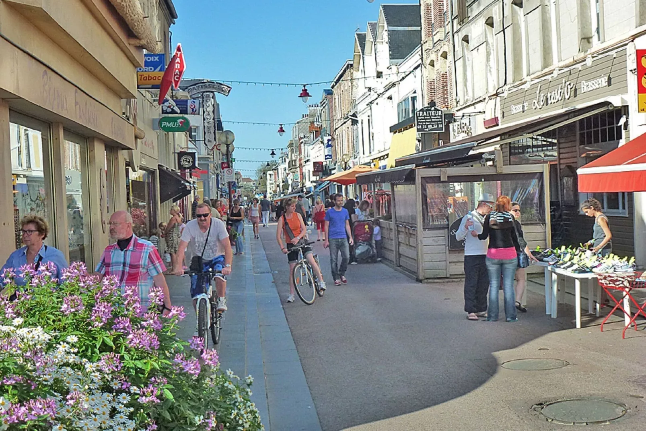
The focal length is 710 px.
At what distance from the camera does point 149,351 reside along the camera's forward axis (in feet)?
10.5

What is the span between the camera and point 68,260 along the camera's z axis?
951cm

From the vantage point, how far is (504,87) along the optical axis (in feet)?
67.7

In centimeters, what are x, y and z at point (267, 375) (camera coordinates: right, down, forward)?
(-57, 165, 729)

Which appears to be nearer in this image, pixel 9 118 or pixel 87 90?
pixel 9 118

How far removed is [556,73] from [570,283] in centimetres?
835

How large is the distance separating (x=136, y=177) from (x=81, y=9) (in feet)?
28.6

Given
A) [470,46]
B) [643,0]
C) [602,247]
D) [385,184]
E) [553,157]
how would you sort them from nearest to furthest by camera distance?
[602,247] < [643,0] < [553,157] < [470,46] < [385,184]

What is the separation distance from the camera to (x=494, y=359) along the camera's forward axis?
7465mm

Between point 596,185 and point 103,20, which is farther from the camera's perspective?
point 103,20

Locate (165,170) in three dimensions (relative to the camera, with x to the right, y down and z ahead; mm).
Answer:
(-4949, -1406, 22109)

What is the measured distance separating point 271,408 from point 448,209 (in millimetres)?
8109

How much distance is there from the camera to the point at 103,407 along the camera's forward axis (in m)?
2.88

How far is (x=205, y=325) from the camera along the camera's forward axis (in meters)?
7.97

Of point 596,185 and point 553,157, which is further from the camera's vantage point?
point 553,157

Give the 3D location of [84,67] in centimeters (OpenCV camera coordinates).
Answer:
(-337, -208, 996)

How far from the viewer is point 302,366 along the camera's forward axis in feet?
24.9

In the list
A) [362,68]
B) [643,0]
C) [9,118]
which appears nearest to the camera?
[9,118]

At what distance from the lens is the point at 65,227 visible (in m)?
9.10

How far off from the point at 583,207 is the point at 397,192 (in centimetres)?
525

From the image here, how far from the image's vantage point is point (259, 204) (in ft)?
162

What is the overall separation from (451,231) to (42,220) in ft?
29.0

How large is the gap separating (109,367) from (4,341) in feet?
1.42
